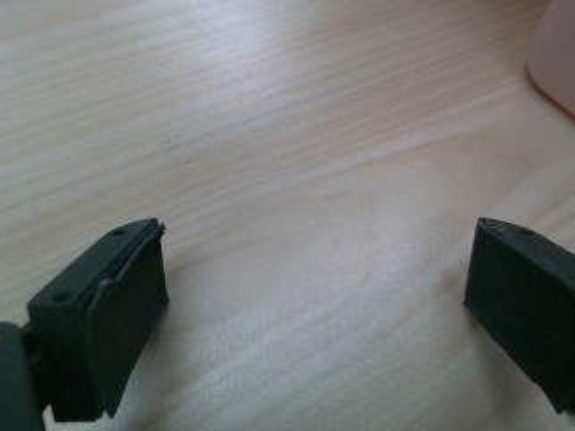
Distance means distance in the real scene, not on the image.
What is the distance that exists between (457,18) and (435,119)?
5.9cm

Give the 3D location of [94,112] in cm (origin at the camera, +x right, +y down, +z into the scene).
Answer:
(-6.7, -3.6, 13.3)

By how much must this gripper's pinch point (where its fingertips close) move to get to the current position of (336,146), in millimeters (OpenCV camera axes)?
(9, -30, 14)

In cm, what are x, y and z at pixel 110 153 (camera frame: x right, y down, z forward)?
(-5.7, -2.0, 12.5)

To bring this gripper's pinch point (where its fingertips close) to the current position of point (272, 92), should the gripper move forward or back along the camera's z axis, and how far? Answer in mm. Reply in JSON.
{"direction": "forward", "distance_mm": 26}

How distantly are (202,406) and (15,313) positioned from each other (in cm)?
5.5

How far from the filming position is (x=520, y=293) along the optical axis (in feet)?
0.246

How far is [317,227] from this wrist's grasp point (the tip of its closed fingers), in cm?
0.4

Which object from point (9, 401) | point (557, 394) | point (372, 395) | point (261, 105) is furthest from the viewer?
point (261, 105)

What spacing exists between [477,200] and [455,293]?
0.105 ft

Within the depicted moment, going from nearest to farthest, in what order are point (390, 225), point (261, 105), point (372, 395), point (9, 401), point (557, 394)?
point (9, 401) < point (557, 394) < point (372, 395) < point (390, 225) < point (261, 105)

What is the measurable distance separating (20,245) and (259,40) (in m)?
0.110

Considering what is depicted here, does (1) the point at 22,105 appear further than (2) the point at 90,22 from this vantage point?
No

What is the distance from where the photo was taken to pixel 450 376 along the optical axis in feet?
0.312

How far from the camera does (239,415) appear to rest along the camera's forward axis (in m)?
0.090

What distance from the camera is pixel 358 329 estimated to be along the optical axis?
0.100 metres

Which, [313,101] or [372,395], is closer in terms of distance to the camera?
[372,395]

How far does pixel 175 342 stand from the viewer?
3.83 inches

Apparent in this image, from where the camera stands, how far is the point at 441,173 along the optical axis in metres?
0.124

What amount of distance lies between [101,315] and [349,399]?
6.0 centimetres

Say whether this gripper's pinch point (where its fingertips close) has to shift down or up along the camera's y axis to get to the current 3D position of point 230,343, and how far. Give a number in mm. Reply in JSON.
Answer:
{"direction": "down", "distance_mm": 25}

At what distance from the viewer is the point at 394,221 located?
115 millimetres

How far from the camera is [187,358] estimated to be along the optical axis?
9.5 centimetres

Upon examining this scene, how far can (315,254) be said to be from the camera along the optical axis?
11.0cm

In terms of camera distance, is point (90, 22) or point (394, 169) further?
point (90, 22)

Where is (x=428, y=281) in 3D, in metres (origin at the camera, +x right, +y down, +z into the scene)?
(0.038, 0.018, 0.107)

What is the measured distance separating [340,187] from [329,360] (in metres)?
0.051
